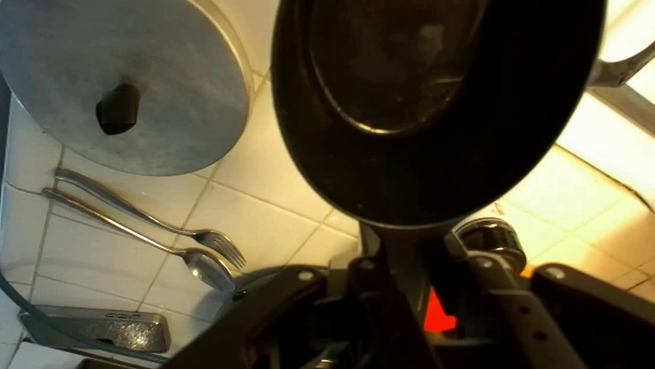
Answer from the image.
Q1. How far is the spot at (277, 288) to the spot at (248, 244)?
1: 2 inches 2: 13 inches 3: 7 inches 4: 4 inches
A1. 2

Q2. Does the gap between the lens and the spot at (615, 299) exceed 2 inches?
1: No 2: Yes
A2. 2

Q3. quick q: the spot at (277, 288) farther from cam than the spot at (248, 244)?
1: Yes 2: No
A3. 2

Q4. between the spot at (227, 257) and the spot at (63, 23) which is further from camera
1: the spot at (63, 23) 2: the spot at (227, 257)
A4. 2

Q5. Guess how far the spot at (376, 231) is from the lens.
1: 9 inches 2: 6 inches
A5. 2

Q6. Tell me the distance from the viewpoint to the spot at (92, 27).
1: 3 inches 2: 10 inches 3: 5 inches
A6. 2

